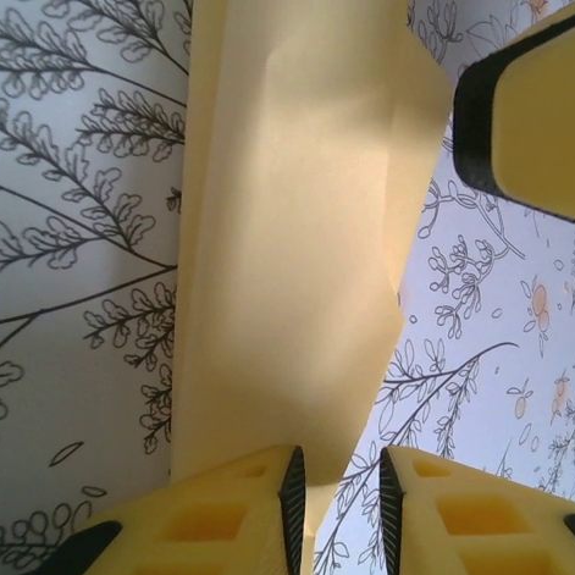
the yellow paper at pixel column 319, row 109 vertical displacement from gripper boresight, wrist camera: 65 mm up
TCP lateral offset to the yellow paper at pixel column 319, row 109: 4 mm left
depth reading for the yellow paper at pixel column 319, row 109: 82 mm
